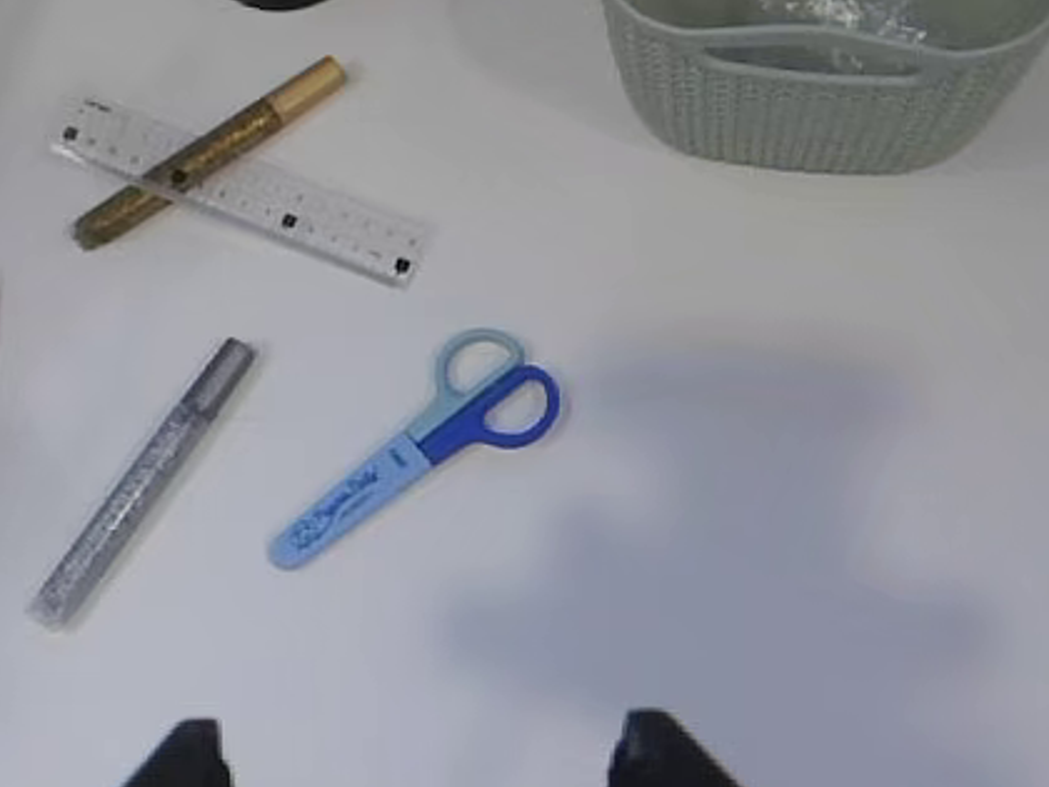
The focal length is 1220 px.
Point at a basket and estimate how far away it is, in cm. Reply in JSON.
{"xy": [705, 83], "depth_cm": 41.0}
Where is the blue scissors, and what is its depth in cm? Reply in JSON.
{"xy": [450, 425], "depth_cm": 45.2}
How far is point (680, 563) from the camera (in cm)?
43.0
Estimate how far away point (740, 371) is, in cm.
44.7
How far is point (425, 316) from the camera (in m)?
0.47
